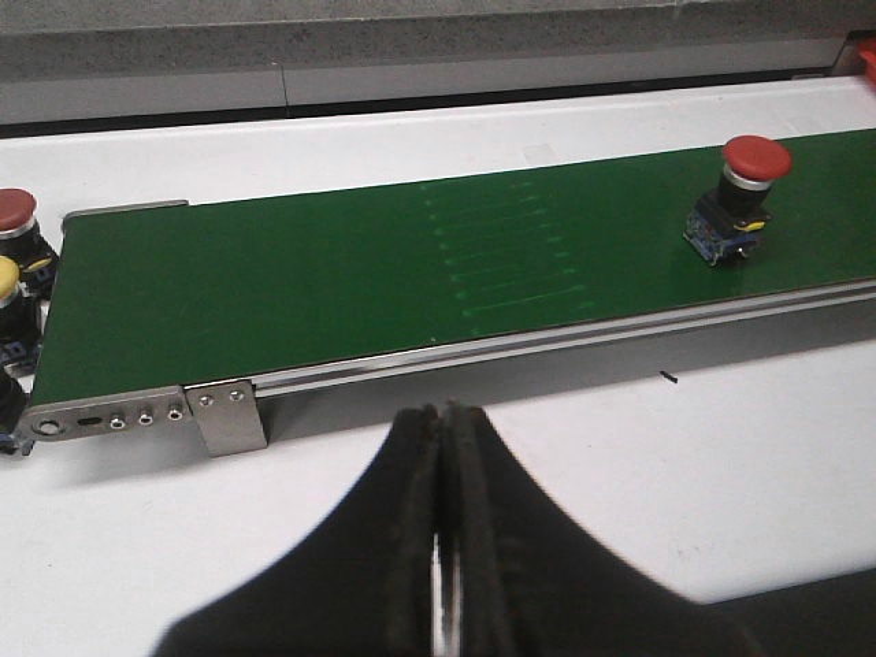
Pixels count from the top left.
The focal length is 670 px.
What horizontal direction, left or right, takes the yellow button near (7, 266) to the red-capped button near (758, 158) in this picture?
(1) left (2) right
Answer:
(2) right
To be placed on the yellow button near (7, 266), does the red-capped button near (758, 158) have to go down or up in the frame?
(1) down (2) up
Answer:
(1) down
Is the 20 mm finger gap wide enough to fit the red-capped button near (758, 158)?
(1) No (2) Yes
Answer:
(1) No
